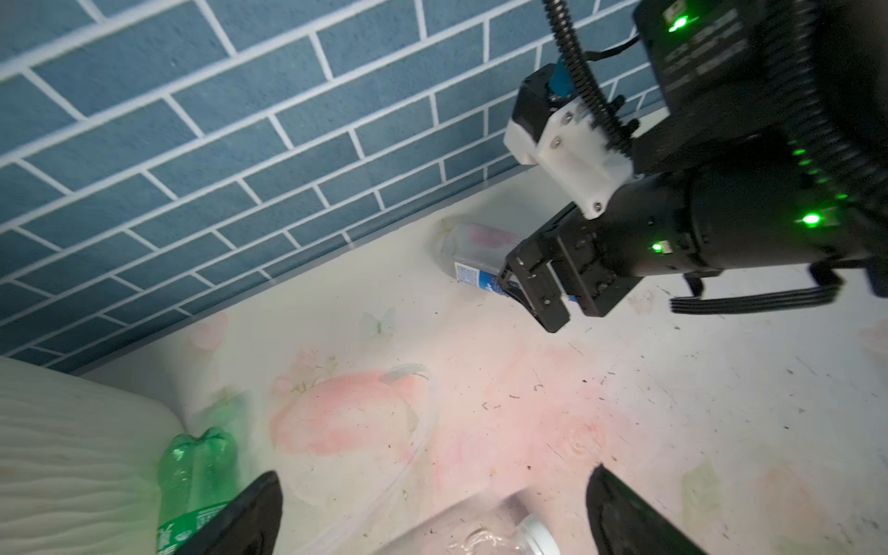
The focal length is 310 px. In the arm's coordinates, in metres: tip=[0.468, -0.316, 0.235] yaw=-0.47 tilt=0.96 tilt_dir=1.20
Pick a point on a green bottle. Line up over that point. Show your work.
Green bottle: pixel (199, 461)
Where the gripper would land: (462, 480)
Offset right in the picture ≈ -0.242 m
Offset up in the picture ≈ 0.015 m
Picture right, in the arm's axes = (cos(yaw), sin(yaw)) = (cos(-0.47), sin(-0.47)) = (0.892, -0.453)
Picture up, in the arm's axes = (-sin(yaw), cos(yaw)) = (0.453, 0.892)
Move = offset right × picture right + offset up × picture up = -0.242 × (0.892, -0.453) + 0.015 × (0.453, 0.892) = (-0.209, 0.123) m
Target = tip + move = (0.468, -0.316) + (-0.209, 0.123) = (0.259, -0.193) m
Distance to move = √((-0.209)² + 0.123²) = 0.243 m
Lined up before moving (within 0.02 m)? 0.243 ≥ 0.02, so no
